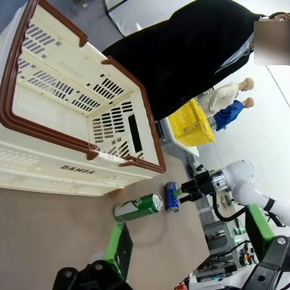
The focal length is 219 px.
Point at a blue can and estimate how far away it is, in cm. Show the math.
Location: (172, 197)
Endpoints: (171, 182), (172, 212)
Apparent size = sqrt((172 - 171)**2 + (212 - 182)**2) = 30 px
True size ~ 13.2 cm
Distance from the camera = focal length * true size / apparent size = 219 * 13.2 / 30 = 96.4 cm
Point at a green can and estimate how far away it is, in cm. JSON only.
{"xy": [138, 208], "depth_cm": 54.9}
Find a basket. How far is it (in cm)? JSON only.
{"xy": [73, 145], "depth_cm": 25.1}
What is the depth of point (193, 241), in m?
1.01
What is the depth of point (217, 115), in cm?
367.1
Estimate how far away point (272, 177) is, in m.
4.07
